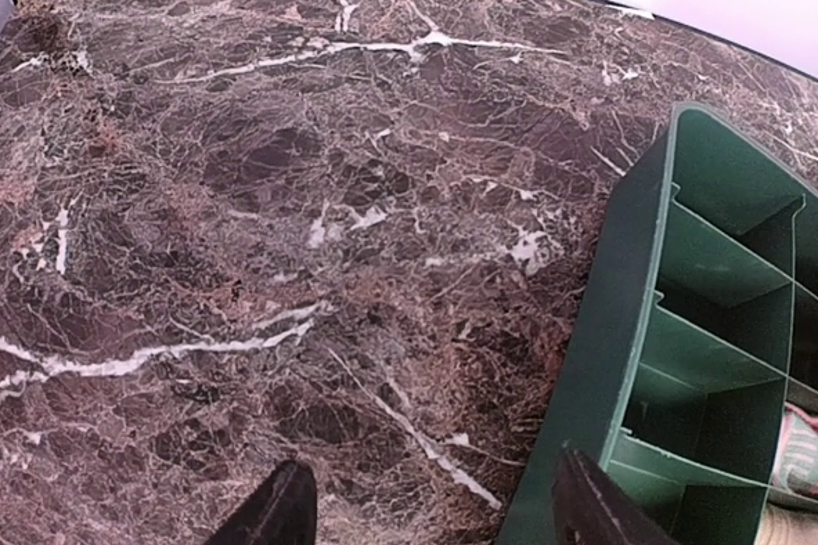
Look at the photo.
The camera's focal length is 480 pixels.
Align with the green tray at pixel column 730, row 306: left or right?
I'm going with right.
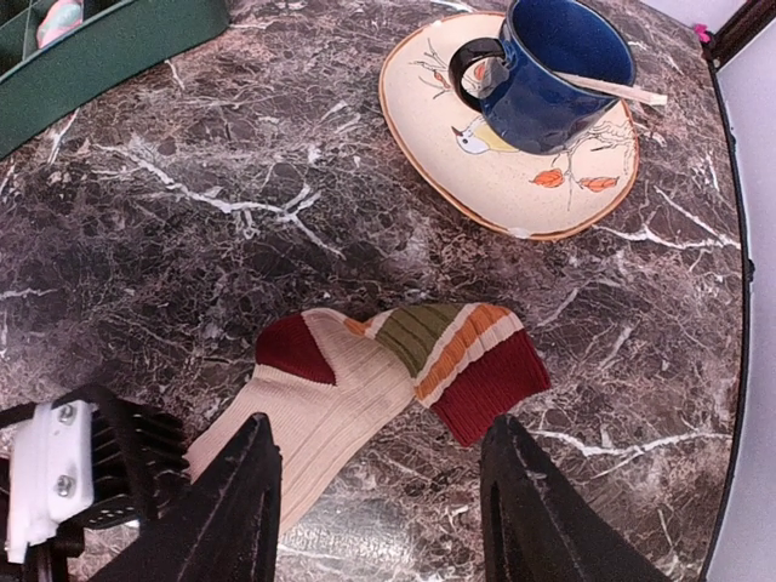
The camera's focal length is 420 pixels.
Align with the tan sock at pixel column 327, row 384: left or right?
I'm going with left.
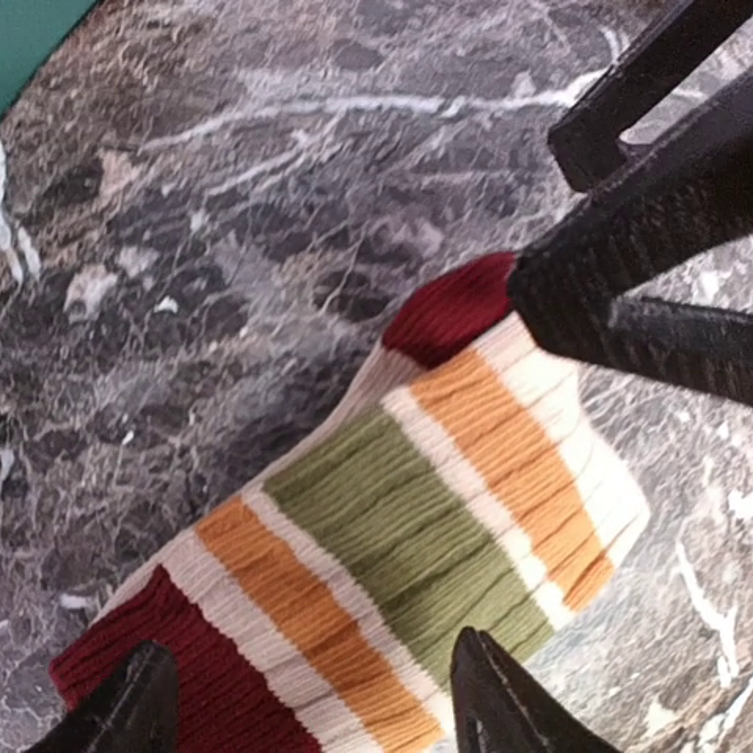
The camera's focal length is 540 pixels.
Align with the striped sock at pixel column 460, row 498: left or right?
I'm going with right.
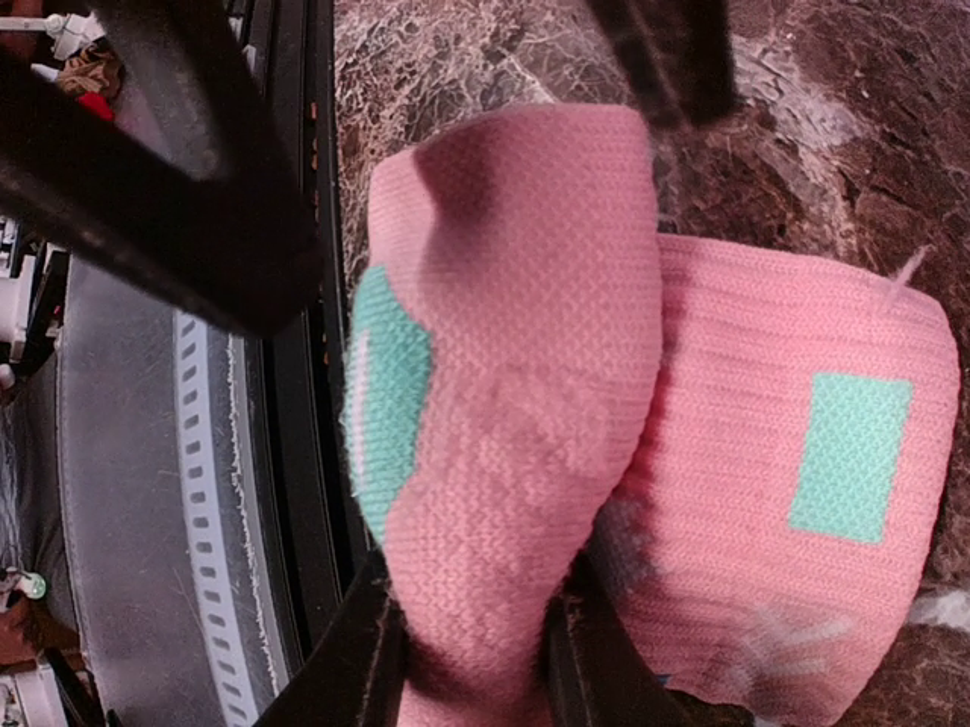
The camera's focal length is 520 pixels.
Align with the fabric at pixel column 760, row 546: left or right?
I'm going with right.
